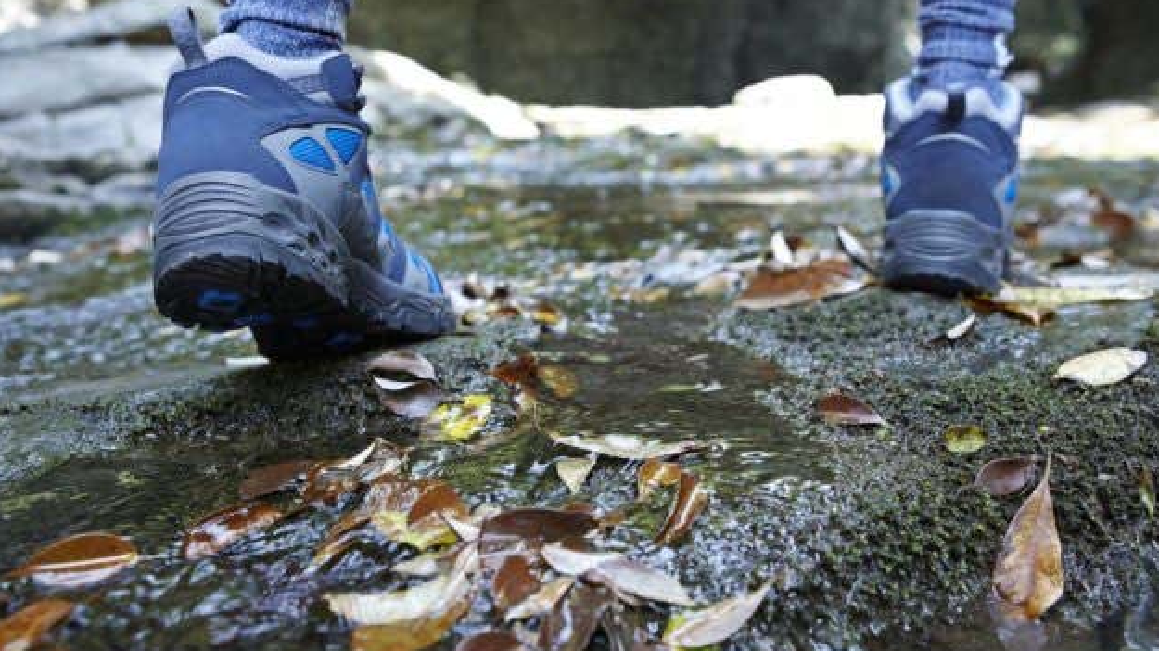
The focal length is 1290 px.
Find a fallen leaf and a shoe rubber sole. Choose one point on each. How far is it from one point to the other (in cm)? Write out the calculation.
Fallen leaf: at (1030, 559), depth ≈ 54.5 cm
Shoe rubber sole: at (277, 273), depth ≈ 62.9 cm
Offset across the image ≈ 35.8 cm
Depth offset = 62.9 - 54.5 = 8.4 cm
Straight-line distance = √(offset across the image² + depth offset²) = √(35.8² + 8.4²) = 36.8 cm
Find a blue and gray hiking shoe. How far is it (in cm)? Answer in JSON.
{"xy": [280, 208], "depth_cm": 64.1}
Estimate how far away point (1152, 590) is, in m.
0.547
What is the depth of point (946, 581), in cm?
53.6
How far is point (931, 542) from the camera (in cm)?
54.3
